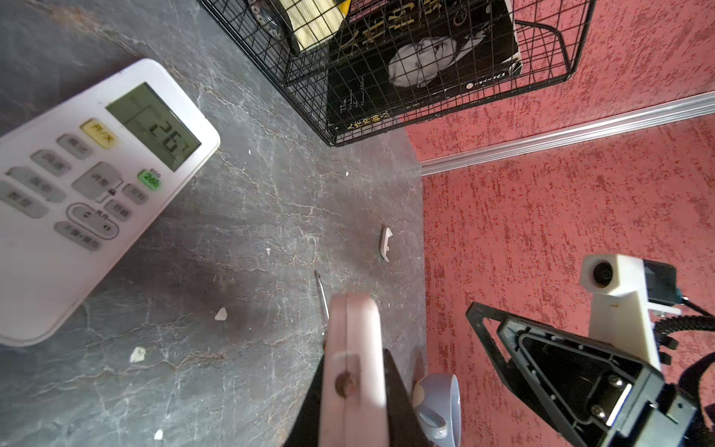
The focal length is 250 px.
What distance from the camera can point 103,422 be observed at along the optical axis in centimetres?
11.8

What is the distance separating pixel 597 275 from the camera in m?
0.212

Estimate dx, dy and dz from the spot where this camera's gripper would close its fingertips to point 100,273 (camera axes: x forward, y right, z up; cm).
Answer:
(1.7, -11.2, 3.0)

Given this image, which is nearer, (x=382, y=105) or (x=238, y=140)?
(x=238, y=140)

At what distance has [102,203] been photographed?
4.51 inches

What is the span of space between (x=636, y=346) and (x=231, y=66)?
1.191 ft

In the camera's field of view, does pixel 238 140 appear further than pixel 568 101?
No

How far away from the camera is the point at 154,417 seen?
13.5 cm

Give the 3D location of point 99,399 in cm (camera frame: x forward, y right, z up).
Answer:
(11.8, -12.0, -7.8)

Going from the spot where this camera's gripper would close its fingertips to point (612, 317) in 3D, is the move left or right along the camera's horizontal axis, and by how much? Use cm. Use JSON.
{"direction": "right", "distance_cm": 20.6}

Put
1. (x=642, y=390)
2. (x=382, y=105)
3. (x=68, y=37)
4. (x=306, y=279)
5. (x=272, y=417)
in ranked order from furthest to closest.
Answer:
(x=382, y=105)
(x=306, y=279)
(x=272, y=417)
(x=642, y=390)
(x=68, y=37)

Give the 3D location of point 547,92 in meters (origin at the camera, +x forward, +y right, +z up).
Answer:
(0.587, 0.452, 0.284)

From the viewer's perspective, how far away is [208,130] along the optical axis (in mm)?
164

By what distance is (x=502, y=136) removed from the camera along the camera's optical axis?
730 millimetres

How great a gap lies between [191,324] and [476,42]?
1.082 ft

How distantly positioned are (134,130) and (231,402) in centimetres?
16.9

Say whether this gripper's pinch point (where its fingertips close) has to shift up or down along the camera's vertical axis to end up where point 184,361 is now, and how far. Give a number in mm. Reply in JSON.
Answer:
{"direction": "down", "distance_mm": 27}

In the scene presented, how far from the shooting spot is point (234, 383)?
0.581ft

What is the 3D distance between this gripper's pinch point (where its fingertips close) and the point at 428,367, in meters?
0.704

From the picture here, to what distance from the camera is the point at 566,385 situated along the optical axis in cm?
17.4

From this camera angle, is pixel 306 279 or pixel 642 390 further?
pixel 306 279

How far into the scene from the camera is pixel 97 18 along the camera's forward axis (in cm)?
13.2

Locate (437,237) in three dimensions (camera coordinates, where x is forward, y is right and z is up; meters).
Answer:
(0.789, 0.261, -0.047)

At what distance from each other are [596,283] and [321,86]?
344 mm

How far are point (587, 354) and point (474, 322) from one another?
0.079 meters

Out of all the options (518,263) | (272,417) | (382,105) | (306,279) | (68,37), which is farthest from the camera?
(518,263)

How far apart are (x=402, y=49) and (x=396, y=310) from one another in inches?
15.54
